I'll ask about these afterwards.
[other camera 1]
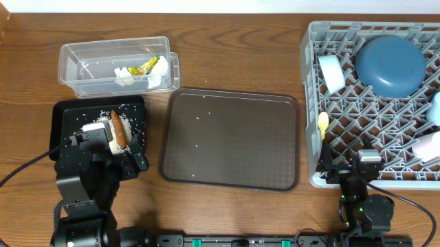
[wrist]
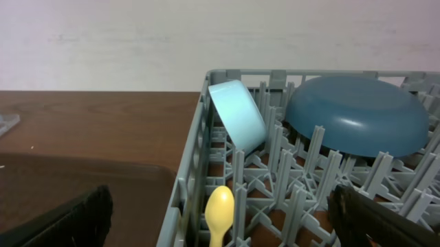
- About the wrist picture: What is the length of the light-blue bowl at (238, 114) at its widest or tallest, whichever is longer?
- About 10.2 centimeters
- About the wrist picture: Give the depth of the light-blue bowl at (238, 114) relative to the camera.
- About 28.7 centimeters
